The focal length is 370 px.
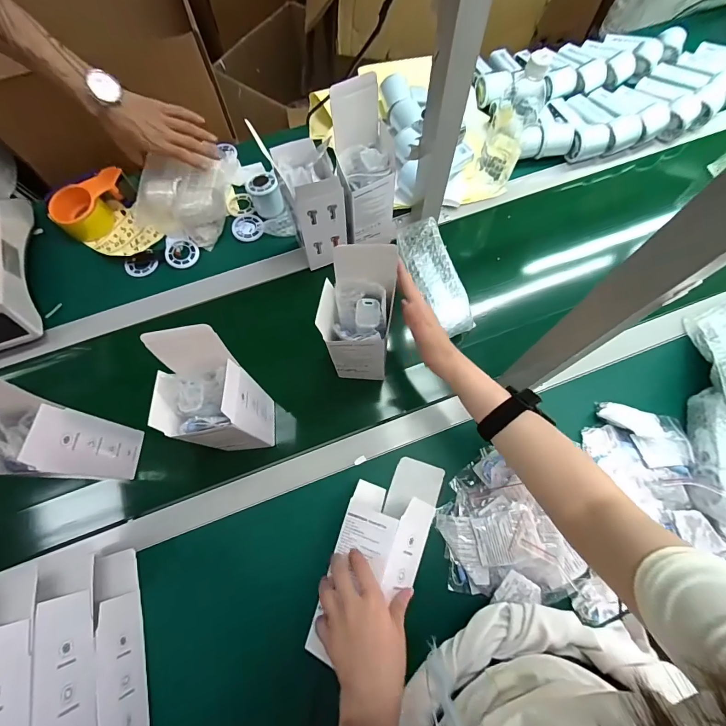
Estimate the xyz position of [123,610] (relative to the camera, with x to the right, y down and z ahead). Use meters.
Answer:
(-0.296, 0.306, 0.455)

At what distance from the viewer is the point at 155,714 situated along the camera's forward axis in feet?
1.440

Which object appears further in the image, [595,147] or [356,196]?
[595,147]

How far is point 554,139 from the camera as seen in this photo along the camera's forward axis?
0.673 m

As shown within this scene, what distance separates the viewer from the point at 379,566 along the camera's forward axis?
0.415 m

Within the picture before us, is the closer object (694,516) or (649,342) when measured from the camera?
(694,516)

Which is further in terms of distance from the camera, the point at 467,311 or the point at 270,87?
the point at 270,87

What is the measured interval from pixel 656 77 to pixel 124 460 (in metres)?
1.198

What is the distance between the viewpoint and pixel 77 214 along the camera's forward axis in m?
0.668

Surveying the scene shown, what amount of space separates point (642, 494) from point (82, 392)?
3.449ft

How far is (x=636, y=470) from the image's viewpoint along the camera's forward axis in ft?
1.641

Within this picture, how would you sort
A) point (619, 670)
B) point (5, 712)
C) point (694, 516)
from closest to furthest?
point (5, 712), point (619, 670), point (694, 516)

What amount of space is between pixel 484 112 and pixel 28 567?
100.9 centimetres

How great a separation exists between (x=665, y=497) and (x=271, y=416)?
1.802ft

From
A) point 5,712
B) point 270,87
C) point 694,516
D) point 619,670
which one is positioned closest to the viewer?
point 5,712

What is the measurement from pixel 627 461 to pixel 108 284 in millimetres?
864

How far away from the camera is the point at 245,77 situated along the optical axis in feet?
4.648

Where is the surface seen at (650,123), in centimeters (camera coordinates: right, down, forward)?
(53.9, -44.7, 68.9)

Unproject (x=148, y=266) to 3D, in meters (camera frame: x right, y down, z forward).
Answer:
(-0.379, -0.170, 0.650)

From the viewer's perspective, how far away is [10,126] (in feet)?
2.071

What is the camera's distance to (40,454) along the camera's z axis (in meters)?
0.386

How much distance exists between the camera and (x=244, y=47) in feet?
4.489

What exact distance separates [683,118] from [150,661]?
48.69 inches
